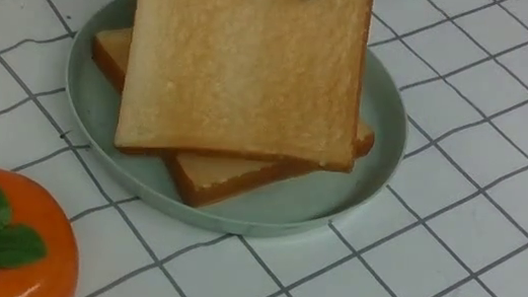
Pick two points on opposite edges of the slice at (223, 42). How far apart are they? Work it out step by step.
Real span ≈ 11.4 cm
Opposite edges: (134, 32), (364, 60)
Apparent span = √((364 - 134)² + (60 - 32)²) = 232 px
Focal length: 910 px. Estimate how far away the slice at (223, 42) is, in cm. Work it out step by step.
Depth = focal length × real span / apparent span = 910 × 11.4 / 232 = 44.7 cm
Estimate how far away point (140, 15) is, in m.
0.46
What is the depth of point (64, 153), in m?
0.47
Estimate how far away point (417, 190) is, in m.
0.52
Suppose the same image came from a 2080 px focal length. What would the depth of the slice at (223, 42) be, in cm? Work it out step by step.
Depth = focal length × real span / apparent span = 2080 × 11.4 / 232 = 102.2 cm
